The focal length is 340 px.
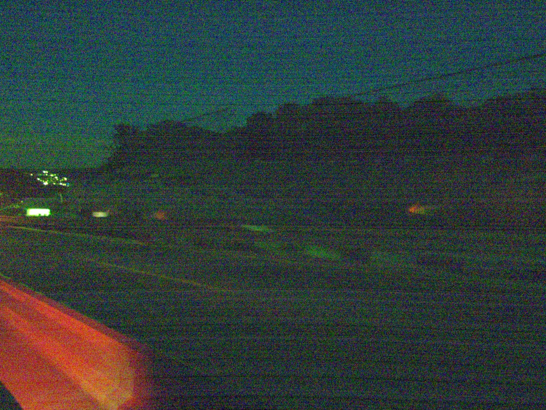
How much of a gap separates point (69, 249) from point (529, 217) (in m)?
56.2

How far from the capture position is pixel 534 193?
51.9m

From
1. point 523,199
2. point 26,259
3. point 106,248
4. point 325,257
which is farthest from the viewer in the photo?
point 523,199

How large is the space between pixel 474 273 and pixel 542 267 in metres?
1.90

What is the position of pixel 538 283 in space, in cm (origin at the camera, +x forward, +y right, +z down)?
(630, 468, 133)

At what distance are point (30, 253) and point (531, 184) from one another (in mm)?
63846

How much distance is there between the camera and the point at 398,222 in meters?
55.6

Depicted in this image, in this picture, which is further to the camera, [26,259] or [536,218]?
[536,218]

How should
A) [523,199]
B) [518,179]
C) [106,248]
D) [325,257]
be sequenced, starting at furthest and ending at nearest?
[518,179] > [523,199] > [106,248] > [325,257]

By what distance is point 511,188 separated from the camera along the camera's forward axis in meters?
54.7

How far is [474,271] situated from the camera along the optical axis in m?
7.26

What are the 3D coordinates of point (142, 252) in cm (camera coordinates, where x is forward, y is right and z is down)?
(1160, -453, 160)

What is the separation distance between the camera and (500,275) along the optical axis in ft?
22.2

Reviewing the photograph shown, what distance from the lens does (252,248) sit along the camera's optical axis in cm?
1198

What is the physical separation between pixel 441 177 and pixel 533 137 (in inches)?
1068

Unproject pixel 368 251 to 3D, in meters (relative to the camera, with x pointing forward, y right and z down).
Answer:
(9.66, 2.64, 1.26)

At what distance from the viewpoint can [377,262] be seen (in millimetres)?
8480

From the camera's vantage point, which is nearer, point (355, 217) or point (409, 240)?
point (409, 240)

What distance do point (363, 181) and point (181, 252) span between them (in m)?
72.1

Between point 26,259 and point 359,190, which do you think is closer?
point 26,259

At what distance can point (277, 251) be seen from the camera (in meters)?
10.8

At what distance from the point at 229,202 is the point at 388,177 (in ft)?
118

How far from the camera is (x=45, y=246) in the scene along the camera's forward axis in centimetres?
1374
